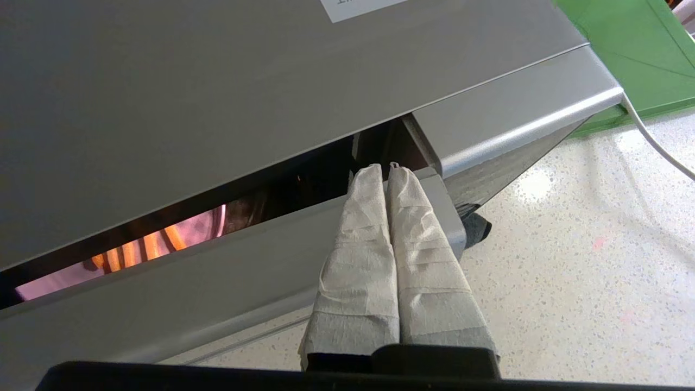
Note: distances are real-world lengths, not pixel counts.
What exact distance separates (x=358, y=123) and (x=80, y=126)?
0.395 feet

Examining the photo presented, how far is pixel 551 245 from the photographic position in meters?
0.421

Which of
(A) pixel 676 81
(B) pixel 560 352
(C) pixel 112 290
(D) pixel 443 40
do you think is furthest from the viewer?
(A) pixel 676 81

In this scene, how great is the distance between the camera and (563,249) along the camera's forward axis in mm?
420

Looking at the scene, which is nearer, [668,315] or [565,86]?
[565,86]

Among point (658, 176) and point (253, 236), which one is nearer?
point (253, 236)

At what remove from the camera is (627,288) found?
408 mm

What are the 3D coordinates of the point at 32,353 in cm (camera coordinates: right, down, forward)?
(-10.9, 5.4, 12.0)

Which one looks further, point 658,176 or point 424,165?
point 658,176

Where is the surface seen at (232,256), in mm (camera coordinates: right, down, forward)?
(-44, 22, 132)

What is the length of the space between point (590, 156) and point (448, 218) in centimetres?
44.8

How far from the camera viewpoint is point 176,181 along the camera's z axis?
0.462 feet

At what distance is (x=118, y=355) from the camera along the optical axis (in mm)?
120

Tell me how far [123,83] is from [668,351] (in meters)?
0.562

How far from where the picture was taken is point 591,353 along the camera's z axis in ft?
1.255

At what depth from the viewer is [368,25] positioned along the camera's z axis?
0.167 metres

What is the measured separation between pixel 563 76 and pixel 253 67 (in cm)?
14.2

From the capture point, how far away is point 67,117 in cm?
15.1

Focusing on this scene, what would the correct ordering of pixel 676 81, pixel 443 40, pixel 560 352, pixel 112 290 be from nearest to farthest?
pixel 112 290
pixel 443 40
pixel 560 352
pixel 676 81

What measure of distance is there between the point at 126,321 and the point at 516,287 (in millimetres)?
395

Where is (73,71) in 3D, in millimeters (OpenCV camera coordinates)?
(-127, -58, 160)

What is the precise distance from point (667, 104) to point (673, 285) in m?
0.252

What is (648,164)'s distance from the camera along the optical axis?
1.532ft
